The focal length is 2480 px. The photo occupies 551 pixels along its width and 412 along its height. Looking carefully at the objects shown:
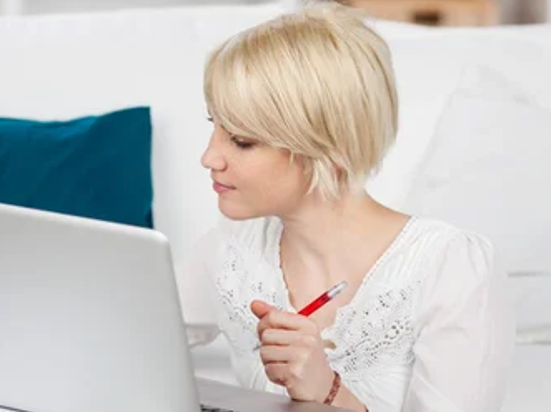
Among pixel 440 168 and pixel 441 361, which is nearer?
pixel 441 361

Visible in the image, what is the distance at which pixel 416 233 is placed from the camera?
231 centimetres

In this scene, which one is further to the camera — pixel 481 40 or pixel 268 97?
pixel 481 40

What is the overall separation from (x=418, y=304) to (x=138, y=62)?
146 cm

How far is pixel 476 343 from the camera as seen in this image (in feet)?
7.16

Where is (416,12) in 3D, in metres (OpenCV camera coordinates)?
(0.35, -0.48, 6.18)

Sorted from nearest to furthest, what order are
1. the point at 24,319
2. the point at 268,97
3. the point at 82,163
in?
the point at 24,319, the point at 268,97, the point at 82,163

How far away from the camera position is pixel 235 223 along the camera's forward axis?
8.51 ft

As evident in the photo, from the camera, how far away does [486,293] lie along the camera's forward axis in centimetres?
223

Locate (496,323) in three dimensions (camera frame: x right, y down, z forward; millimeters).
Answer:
(198, 105, 2217)

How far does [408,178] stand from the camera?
3.54 metres

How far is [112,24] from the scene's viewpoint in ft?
12.4

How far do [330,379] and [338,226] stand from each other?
0.46 metres

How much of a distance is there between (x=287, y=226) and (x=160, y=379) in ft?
2.54

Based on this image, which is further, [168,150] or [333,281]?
[168,150]

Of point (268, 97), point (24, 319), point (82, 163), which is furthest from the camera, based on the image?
point (82, 163)

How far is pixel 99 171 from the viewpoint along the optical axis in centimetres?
332

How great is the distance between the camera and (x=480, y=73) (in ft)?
12.1

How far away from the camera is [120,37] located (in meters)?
3.72

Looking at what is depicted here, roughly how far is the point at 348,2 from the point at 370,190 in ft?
9.03

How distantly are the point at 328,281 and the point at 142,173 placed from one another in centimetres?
107

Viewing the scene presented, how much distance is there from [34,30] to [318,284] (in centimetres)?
145

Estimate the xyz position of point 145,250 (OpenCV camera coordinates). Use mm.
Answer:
(-83, 28, 1575)
